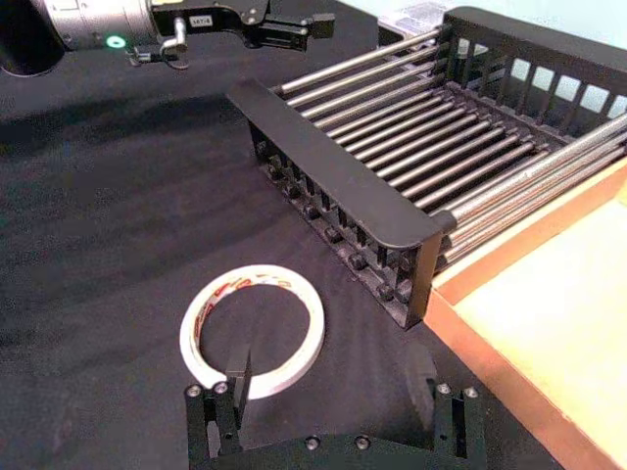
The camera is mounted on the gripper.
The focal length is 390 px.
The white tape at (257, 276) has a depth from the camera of 27.2 centimeters.
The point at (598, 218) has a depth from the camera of 28.5 centimeters.
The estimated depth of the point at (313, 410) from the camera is 21.4 centimeters.
